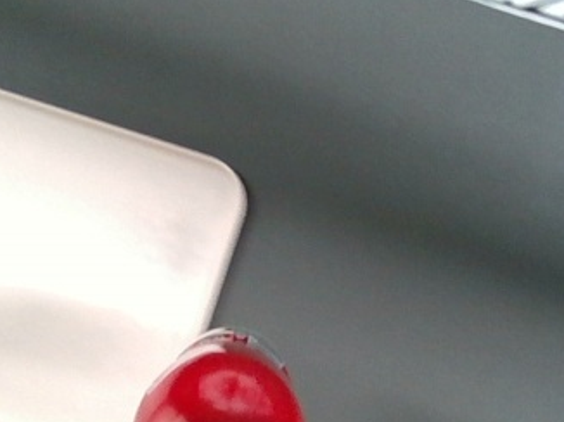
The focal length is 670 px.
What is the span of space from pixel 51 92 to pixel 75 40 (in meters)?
0.046

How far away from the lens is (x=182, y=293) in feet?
1.735

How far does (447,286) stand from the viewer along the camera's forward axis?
0.531 meters

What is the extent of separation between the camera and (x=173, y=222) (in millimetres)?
532

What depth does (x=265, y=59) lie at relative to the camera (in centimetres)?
54.1

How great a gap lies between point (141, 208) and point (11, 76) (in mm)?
151

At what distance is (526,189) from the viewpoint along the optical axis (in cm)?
53.6

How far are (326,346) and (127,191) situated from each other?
0.663 ft

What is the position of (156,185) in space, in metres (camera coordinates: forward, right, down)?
(0.534, -0.101, -0.020)

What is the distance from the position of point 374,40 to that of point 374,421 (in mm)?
301

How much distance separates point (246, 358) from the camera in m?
0.174

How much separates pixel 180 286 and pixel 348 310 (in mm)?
135

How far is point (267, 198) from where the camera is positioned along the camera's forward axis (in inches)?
21.03

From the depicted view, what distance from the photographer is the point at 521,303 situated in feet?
1.740

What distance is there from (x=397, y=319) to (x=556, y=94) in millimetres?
214

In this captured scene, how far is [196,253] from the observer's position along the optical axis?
1.741 ft

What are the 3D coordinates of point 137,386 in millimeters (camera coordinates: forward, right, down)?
(524, -117, 142)

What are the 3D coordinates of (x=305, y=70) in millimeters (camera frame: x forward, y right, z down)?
(540, 18, -111)
